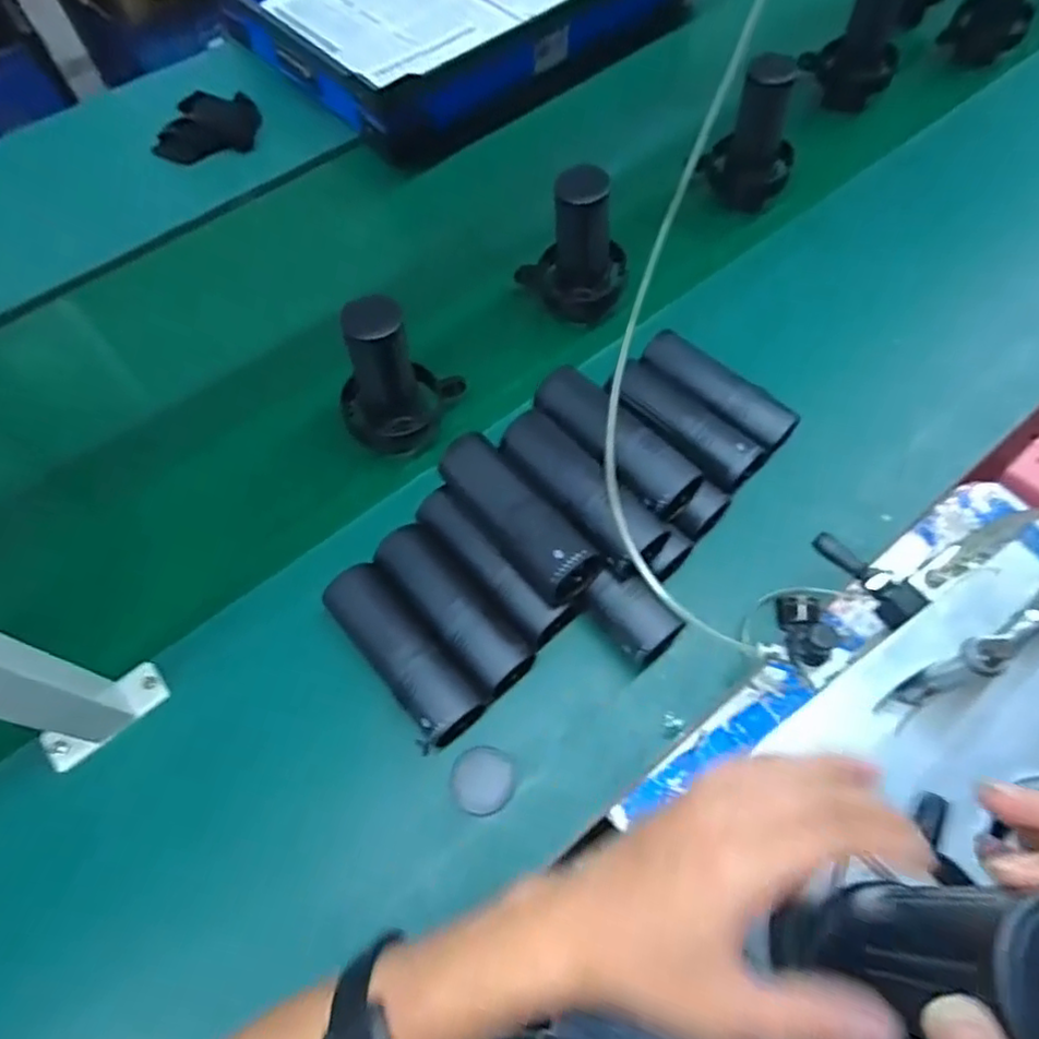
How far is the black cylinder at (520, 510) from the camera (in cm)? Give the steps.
Edge pixels: (447, 448), (583, 591)
Real size ≈ 16.6 cm
Apparent size = √((583 − 447)² + (591 − 448)²) = 197 px
Focal length ≈ 680 px
Distance from the camera = focal length × real size / apparent size = 680 × 16.6 / 197 = 57.3 cm
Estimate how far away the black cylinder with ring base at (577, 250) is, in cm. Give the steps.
Edge pixels: (609, 176), (550, 312)
Real size ≈ 15.6 cm
Apparent size = √((609 − 550)² + (312 − 176)²) = 148 px
Distance from the camera = focal length × real size / apparent size = 680 × 15.6 / 148 = 71.7 cm
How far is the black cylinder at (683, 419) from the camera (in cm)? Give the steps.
Edge pixels: (624, 375), (750, 476)
Real size ≈ 15.6 cm
Apparent size = √((750 − 624)² + (476 − 375)²) = 161 px
Distance from the camera = focal length × real size / apparent size = 680 × 15.6 / 161 = 65.9 cm
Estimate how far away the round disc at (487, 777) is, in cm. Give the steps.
Edge pixels: (483, 746), (483, 817)
Real size ≈ 5.7 cm
Apparent size = 817 − 746 = 71 px
Distance from the camera = focal length × real size / apparent size = 680 × 5.7 / 71 = 54.6 cm
